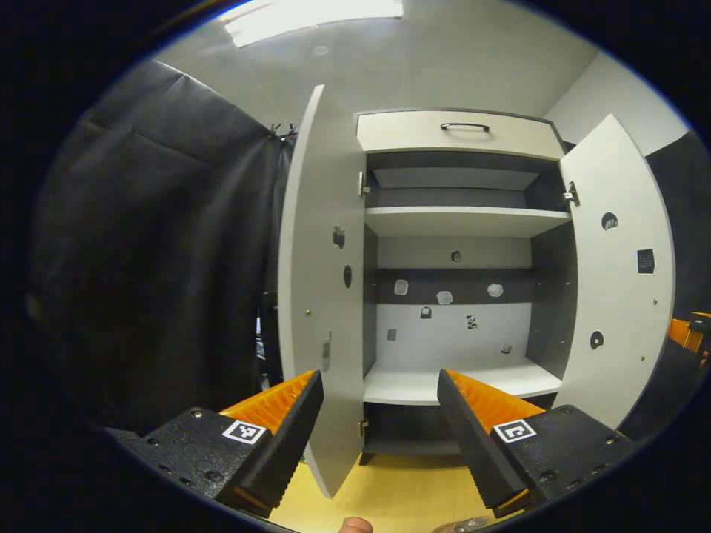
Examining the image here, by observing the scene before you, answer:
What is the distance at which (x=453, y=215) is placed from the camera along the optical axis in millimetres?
474

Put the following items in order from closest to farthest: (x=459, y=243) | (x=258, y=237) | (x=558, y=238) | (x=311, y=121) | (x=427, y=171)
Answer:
(x=311, y=121) < (x=558, y=238) < (x=427, y=171) < (x=459, y=243) < (x=258, y=237)

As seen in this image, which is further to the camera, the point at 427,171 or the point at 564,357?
the point at 427,171

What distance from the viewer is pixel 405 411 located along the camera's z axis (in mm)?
593

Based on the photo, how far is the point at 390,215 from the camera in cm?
50.7

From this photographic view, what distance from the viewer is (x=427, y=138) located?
44.3cm

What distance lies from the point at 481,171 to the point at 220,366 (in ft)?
3.187

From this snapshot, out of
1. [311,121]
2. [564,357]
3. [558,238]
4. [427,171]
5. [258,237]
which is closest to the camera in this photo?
[311,121]

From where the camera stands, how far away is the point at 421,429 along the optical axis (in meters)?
0.481

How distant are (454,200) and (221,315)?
2.670ft

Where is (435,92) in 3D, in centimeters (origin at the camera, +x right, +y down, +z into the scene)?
(59.2, -160.3, 133.2)

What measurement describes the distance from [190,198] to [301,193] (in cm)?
50.3

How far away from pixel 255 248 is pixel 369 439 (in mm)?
745

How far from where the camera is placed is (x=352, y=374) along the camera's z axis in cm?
36.6

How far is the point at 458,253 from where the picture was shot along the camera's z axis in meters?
0.662

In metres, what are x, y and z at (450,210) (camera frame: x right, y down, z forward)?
(0.198, -0.135, 0.456)

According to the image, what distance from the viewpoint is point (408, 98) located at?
1405 mm

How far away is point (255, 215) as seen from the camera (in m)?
0.761

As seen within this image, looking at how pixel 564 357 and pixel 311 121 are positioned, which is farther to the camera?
pixel 564 357

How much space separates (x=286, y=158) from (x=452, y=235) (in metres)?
0.750

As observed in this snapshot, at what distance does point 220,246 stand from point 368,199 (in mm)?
447

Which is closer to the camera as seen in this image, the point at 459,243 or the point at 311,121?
the point at 311,121

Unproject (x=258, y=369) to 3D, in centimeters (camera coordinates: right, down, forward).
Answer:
(-35.1, 40.5, 71.0)
